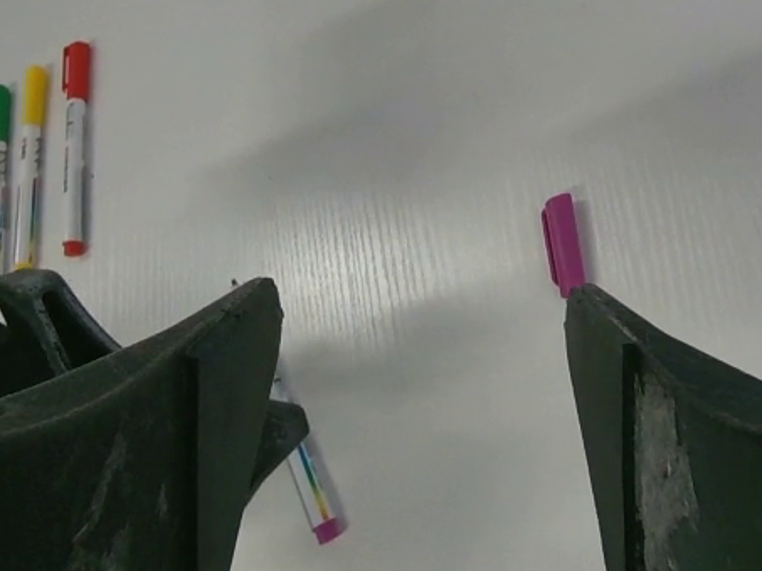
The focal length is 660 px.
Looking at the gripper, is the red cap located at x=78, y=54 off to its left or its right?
left
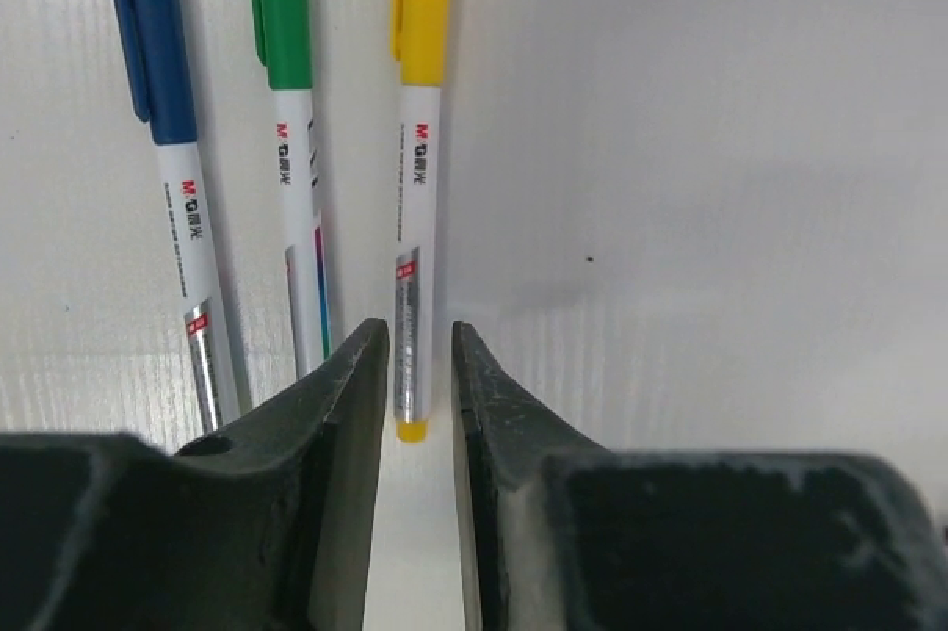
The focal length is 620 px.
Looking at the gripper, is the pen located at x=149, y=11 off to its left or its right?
left
